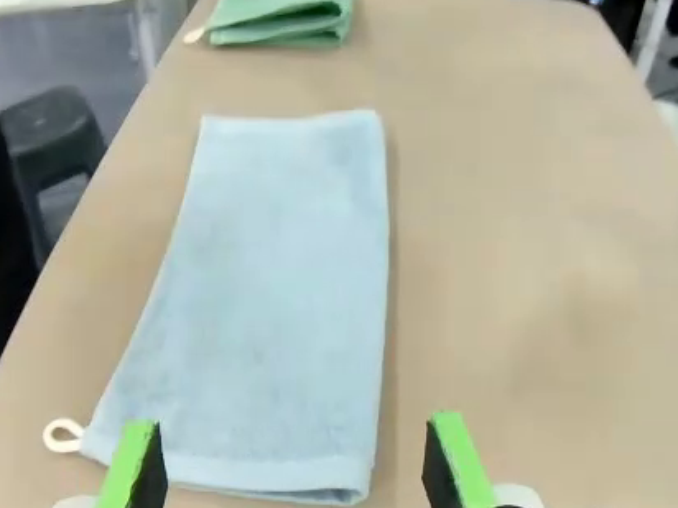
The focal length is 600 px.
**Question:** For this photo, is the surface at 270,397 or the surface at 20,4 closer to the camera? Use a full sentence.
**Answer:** The surface at 270,397 and the surface at 20,4 differ in depth, and the closer of them is the surface at 270,397.

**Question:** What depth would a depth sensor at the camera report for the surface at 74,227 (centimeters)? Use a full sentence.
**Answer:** The range from the camera to the surface at 74,227 is 46.8 centimetres.

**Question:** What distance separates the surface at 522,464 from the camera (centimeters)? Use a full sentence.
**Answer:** In camera coordinates, the surface at 522,464 has a depth of 34.1 centimetres.

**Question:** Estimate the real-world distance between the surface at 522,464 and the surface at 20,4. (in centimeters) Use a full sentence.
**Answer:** distance from the surface at 522,464 to the surface at 20,4 is roughly 97.0 centimetres

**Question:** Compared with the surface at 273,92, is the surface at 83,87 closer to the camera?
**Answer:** no

